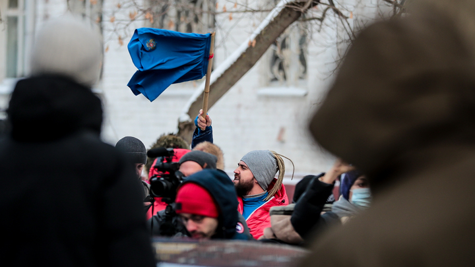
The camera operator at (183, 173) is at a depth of 14 ft.
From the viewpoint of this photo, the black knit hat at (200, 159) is 14 ft away.
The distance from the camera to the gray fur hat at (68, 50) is 9 ft.
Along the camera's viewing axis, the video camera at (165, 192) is 13 ft out.
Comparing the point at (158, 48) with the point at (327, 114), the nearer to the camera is the point at (327, 114).
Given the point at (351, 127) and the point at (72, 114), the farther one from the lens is the point at (72, 114).
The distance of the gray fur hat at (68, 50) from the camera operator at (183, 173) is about 5 ft.
